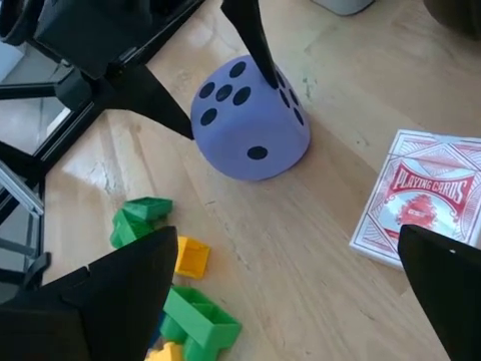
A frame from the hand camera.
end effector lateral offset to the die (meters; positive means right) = -0.014
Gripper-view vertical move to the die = up
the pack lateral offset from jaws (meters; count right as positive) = 0.097
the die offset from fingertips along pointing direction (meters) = 0.147
